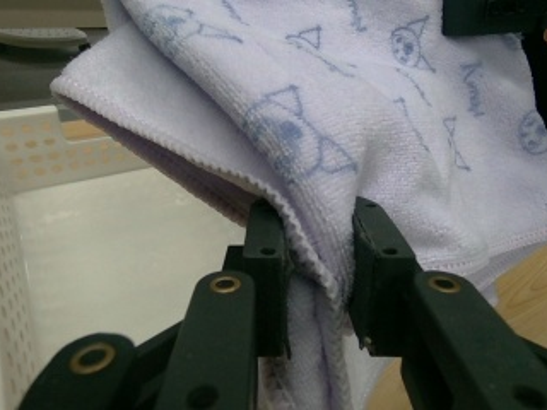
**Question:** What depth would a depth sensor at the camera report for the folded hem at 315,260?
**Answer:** 8.9cm

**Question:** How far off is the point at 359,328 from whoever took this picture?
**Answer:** 8.5cm

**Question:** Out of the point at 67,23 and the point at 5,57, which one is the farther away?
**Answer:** The point at 5,57

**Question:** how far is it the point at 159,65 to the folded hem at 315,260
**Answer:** 6.2cm

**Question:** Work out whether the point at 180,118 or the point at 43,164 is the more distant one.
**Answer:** The point at 43,164

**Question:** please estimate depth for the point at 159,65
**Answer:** 9.2cm

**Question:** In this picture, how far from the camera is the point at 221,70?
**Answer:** 8.7cm

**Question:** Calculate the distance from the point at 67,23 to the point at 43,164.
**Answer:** 113.8cm

